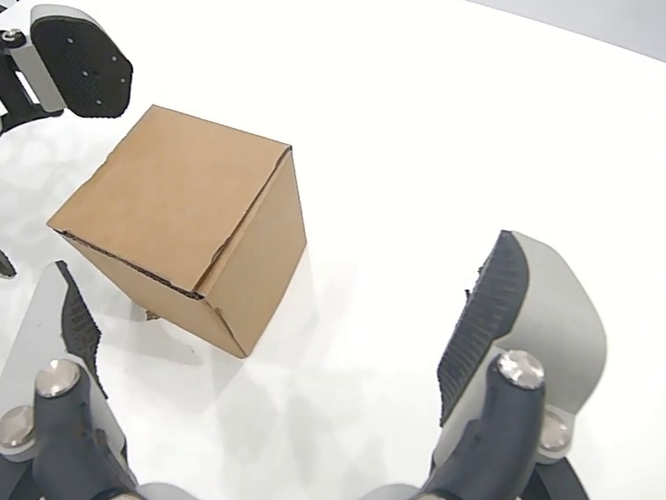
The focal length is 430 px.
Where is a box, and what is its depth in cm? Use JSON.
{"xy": [190, 215], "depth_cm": 17.6}
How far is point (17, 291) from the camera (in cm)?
26.9
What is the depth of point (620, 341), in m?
0.206
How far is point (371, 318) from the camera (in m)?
0.230
